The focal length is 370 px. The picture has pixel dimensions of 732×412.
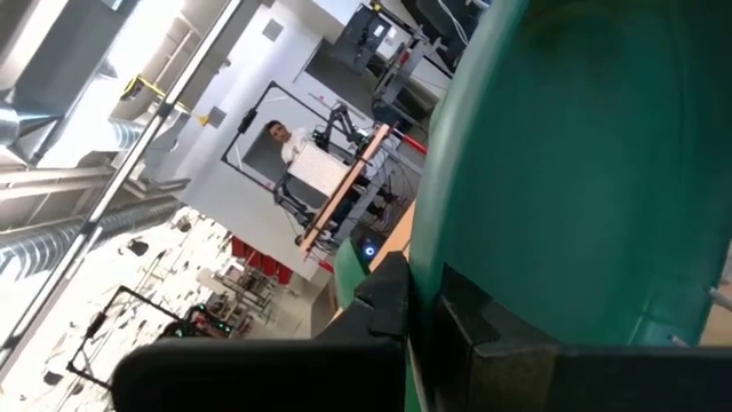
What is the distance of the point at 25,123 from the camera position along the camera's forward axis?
2.28 meters

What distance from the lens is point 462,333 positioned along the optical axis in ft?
0.20

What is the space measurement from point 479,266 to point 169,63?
4703 millimetres

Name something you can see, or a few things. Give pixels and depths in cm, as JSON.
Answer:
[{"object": "plate", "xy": [595, 172], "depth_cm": 14.2}]

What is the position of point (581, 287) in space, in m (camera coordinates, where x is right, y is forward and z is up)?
(0.086, 0.149, -0.032)

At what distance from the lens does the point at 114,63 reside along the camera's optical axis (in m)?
2.69

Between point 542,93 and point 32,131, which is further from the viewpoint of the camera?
point 32,131

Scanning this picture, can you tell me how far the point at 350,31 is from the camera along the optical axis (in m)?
3.14

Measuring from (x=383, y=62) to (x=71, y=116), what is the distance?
245.9cm

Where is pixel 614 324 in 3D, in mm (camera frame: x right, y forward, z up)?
(108, 161, -50)

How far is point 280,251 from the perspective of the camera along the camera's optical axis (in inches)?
204.44

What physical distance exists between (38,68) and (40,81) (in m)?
0.09

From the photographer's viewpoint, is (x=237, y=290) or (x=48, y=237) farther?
(x=237, y=290)

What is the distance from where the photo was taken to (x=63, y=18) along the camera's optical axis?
240.3 cm

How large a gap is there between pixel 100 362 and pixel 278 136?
2.88 meters

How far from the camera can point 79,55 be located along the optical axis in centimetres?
244.9

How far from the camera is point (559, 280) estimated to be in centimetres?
14.4

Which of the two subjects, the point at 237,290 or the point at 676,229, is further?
the point at 237,290
